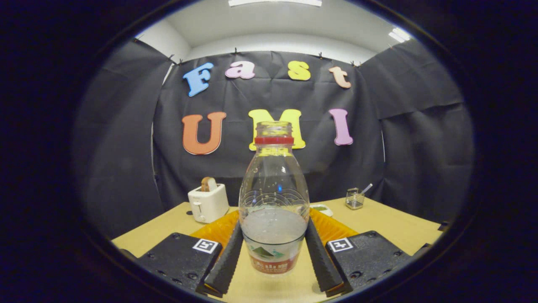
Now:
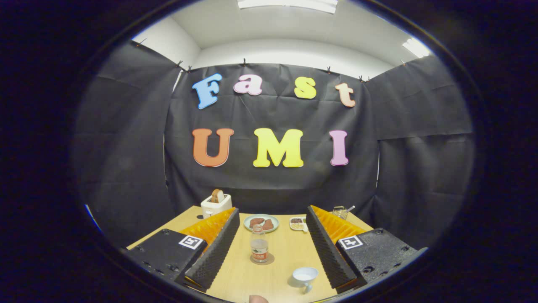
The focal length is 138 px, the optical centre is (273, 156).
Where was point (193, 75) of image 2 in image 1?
[184, 67]
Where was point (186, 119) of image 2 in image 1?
[176, 108]
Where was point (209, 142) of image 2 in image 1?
[199, 128]
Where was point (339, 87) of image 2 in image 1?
[333, 70]
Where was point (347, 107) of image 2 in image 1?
[344, 88]
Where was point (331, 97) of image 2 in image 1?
[326, 79]
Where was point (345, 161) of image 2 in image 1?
[350, 140]
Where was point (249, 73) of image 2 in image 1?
[241, 60]
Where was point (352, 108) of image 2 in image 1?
[348, 89]
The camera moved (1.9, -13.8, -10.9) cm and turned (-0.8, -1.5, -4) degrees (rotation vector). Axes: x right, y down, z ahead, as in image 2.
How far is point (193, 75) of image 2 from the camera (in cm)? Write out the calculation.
In image 1: (184, 67)
Lens distortion: too large to triangulate
Depth by eye ≈ 88.8 cm
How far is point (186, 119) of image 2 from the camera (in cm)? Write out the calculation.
In image 1: (176, 108)
Lens distortion: too large to triangulate
Depth by eye ≈ 87.7 cm
